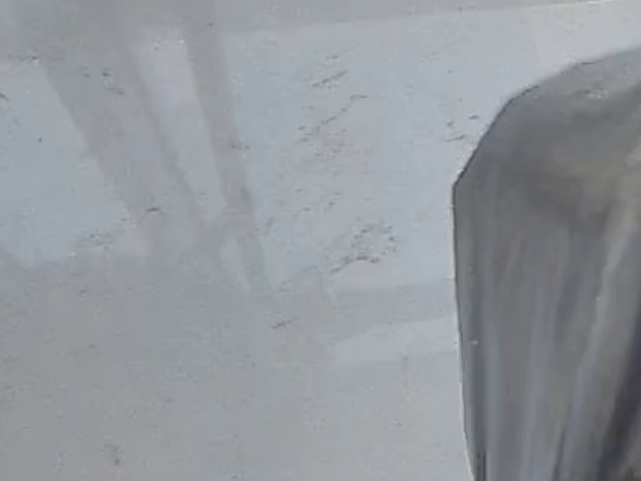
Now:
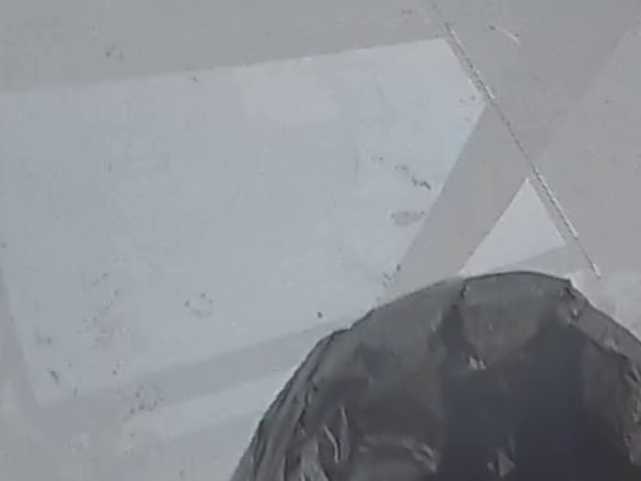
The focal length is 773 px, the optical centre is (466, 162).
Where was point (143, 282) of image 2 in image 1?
[393, 88]
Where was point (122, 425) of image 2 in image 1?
[329, 277]
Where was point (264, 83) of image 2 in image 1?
out of view
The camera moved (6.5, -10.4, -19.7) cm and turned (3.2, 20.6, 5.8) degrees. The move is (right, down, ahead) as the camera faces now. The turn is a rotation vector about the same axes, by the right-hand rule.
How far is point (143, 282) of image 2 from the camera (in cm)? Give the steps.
Match in image 1: (393, 88)
Lens distortion: too large to triangulate
Depth by eye ~ 59.2 cm
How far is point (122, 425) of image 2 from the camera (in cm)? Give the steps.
Match in image 1: (329, 277)
Lens distortion: too large to triangulate
Depth by eye ~ 52.3 cm
